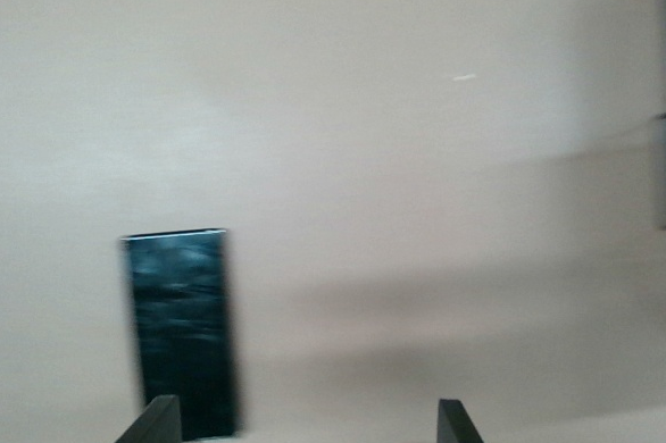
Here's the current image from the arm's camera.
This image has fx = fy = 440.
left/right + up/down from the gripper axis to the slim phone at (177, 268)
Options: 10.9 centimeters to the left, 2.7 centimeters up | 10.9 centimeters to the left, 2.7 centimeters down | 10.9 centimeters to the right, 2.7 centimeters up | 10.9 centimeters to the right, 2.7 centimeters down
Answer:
10.9 centimeters to the left, 2.7 centimeters up
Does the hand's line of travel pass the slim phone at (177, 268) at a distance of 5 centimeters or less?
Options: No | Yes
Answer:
No
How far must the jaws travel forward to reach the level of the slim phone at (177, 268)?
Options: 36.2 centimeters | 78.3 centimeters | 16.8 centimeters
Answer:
16.8 centimeters
